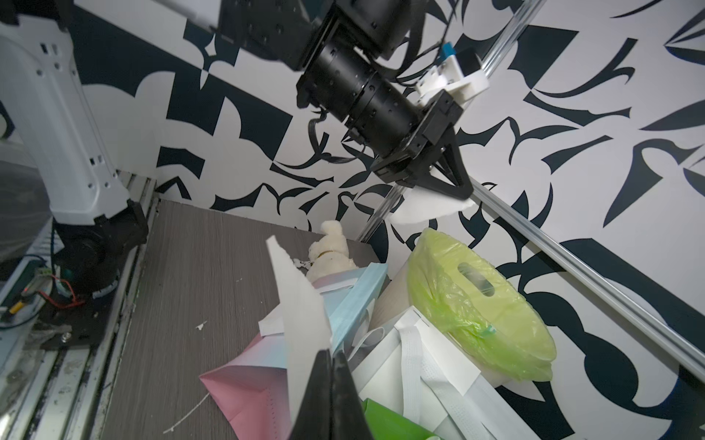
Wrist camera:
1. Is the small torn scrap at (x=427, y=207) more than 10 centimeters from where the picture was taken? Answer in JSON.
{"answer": true}
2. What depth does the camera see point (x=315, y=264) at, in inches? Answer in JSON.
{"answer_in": 24.0}
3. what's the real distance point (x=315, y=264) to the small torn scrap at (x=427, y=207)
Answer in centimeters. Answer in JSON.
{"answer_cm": 39.1}
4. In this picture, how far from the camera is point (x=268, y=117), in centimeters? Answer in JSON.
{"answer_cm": 63.2}
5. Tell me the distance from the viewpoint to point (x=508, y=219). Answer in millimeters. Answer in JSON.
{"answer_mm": 612}
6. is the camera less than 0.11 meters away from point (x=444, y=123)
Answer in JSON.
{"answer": false}
